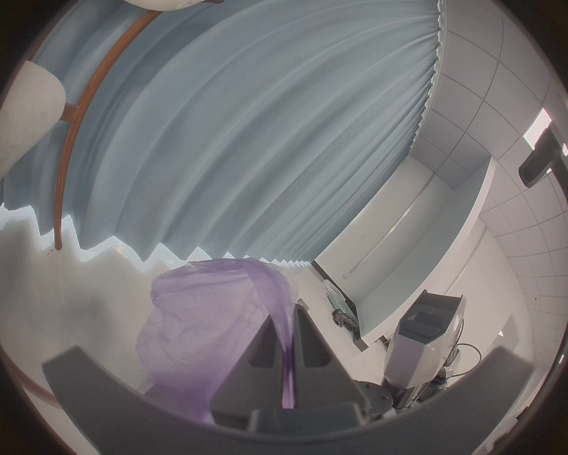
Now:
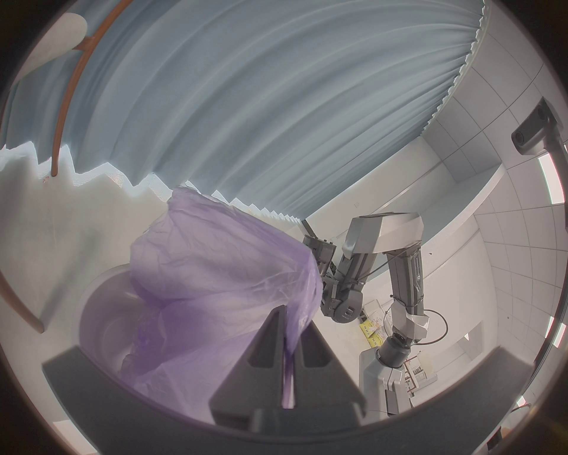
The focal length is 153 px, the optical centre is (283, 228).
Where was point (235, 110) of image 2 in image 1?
[238, 178]
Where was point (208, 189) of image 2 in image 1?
[219, 252]
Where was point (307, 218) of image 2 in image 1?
[316, 259]
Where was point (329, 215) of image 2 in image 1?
[337, 252]
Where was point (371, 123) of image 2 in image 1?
[364, 159]
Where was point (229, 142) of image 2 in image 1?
[234, 207]
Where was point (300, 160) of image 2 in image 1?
[303, 209]
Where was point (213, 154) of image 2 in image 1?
[220, 220]
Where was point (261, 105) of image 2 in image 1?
[261, 168]
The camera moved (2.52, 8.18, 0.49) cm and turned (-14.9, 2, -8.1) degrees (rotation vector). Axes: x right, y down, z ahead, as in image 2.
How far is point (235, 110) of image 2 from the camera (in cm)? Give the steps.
Same point in image 1: (238, 178)
Lens distortion: too large to triangulate
Depth by eye ≈ 41.3 cm
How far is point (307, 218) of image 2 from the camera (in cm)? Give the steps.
Same point in image 1: (316, 259)
Lens distortion: small
Corrected for the turn = (316, 259) rotated by (14.9, -2, 8.1) degrees = (308, 223)
Disparity in y = 223 - 218 = 5 px, too small to triangulate
Depth by eye ≈ 253.6 cm
